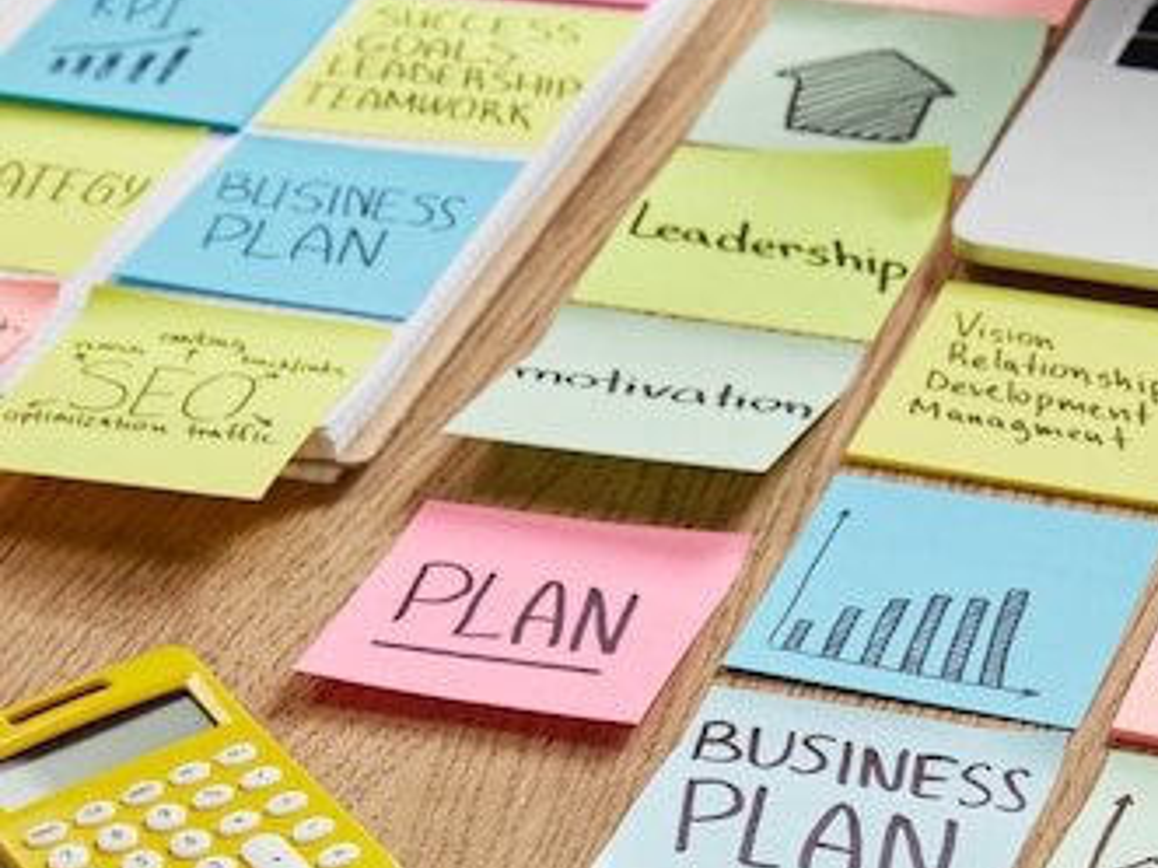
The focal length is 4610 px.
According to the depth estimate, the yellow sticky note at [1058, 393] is 106 centimeters from the camera.
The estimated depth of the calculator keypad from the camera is 95 centimeters.
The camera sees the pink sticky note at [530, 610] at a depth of 101 centimeters.
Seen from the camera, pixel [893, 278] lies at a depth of 110 centimeters.
